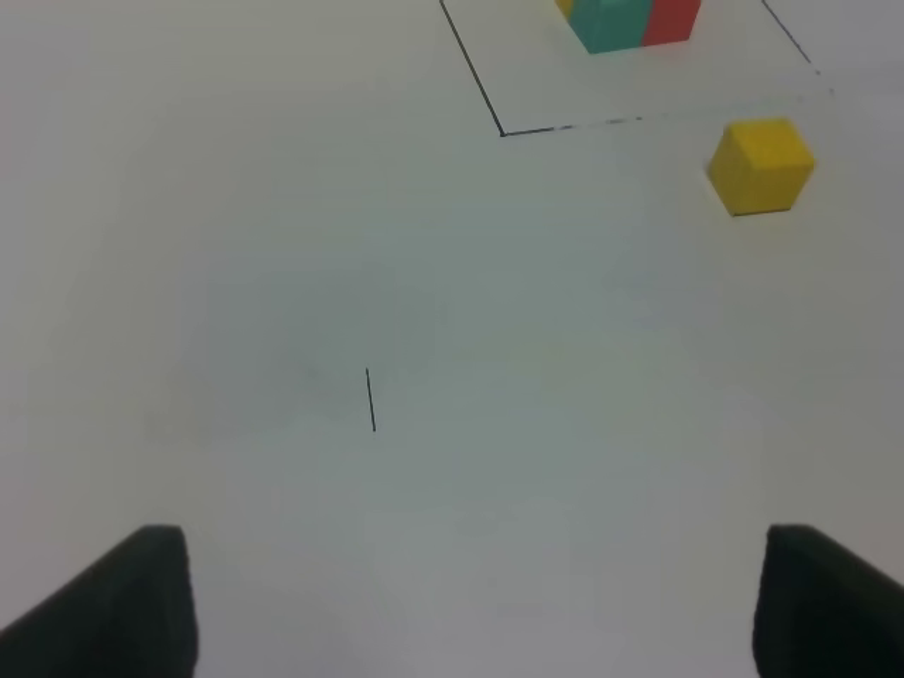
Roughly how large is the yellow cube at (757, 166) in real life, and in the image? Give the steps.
Real size ≈ 6.1 cm
Edge pixels: (708, 172), (814, 160)
Size in the image = sqrt((814 - 708)^2 + (172 - 160)^2) = 107 px
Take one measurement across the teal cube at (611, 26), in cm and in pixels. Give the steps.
Real size ≈ 5.2 cm
Edge pixels: (571, 26), (646, 26)
Size in the image = 646 - 571 = 75 px
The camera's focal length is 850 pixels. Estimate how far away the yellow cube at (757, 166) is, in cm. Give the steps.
Distance from the camera = focal length * real size / size in the image = 850 * 6.1 / 107 = 48.5 cm
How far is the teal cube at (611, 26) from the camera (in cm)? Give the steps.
Distance from the camera = focal length * real size / size in the image = 850 * 5.2 / 75 = 58.9 cm
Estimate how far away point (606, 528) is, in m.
0.388
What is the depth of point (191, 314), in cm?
44.0
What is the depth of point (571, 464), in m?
0.406
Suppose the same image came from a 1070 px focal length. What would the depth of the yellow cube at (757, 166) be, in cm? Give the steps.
Distance from the camera = focal length * real size / size in the image = 1070 * 6.1 / 107 = 61.0 cm
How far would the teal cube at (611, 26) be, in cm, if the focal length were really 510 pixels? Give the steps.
Distance from the camera = focal length * real size / size in the image = 510 * 5.2 / 75 = 35.4 cm
